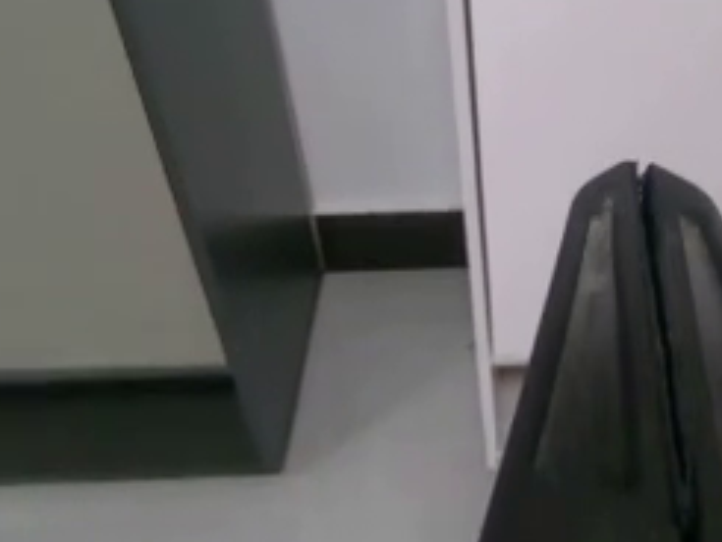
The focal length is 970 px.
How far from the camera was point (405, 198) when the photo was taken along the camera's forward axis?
0.95 metres

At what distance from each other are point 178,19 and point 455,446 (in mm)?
408

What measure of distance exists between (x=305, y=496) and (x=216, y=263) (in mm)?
227

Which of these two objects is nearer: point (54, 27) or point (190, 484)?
point (54, 27)

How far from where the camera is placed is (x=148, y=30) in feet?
1.93

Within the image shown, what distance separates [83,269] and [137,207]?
69 mm

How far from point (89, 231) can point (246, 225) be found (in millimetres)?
130

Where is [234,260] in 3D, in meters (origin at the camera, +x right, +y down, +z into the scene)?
(-0.087, -0.008, 0.729)

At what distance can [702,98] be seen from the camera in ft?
1.81

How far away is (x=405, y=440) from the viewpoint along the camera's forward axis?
834 mm

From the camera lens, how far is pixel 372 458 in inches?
32.56

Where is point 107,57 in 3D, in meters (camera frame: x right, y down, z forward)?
(-0.139, -0.121, 0.580)

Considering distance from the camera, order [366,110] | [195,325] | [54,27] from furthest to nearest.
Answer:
[366,110] → [195,325] → [54,27]

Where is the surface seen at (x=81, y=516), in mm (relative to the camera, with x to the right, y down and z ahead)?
(-213, 193, 826)

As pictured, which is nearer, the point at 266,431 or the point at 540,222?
the point at 540,222

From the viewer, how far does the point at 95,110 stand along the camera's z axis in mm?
604

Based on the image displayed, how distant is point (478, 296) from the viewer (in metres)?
0.67

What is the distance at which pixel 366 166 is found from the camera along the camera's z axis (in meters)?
0.93

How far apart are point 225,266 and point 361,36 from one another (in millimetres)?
252

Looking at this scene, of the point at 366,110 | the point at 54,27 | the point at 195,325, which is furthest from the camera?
the point at 366,110

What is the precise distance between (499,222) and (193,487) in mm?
363

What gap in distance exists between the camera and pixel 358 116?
89.2 centimetres
